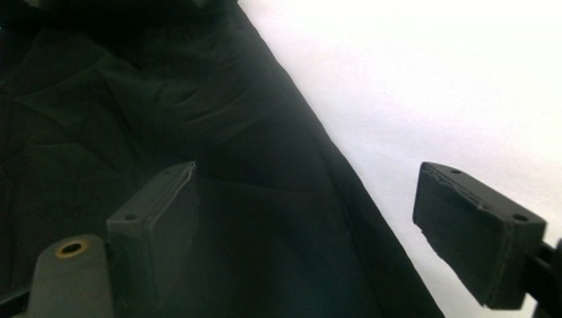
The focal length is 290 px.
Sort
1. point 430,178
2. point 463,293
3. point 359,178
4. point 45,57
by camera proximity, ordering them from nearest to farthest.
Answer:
point 430,178, point 463,293, point 359,178, point 45,57

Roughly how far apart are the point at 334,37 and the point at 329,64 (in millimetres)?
31

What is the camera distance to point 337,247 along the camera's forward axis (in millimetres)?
129

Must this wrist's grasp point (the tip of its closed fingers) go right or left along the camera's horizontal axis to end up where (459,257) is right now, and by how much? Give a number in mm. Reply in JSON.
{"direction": "right", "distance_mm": 40}

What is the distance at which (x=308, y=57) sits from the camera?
209 mm

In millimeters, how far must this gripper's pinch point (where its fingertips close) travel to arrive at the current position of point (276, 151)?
48

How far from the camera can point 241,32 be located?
0.695ft

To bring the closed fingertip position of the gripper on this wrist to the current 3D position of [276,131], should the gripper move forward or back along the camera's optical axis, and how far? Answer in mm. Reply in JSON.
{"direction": "forward", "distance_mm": 53}

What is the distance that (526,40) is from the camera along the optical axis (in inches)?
7.90

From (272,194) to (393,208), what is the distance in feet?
0.20

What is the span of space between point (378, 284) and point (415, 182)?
0.06 m

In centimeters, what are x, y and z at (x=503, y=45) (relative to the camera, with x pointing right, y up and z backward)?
(15.6, 7.9, -20.0)

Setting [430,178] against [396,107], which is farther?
[396,107]

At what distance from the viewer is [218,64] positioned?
0.645 ft

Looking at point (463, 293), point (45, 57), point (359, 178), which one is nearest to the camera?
point (463, 293)

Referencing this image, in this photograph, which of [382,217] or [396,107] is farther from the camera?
[396,107]

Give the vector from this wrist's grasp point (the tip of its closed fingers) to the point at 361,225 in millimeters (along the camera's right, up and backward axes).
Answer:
(28, -24, -20)

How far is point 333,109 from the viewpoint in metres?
0.18

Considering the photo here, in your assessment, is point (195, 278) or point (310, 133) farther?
point (310, 133)

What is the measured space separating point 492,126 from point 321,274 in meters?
0.13

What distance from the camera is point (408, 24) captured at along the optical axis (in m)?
0.22

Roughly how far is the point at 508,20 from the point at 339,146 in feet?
0.57

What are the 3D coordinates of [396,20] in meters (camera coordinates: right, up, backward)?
(0.091, 0.108, -0.224)

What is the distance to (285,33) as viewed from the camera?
0.23 meters

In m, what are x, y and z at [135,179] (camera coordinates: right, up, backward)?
(-0.079, -0.011, -0.158)

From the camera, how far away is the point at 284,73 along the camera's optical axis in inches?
7.57

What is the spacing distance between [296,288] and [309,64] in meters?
0.15
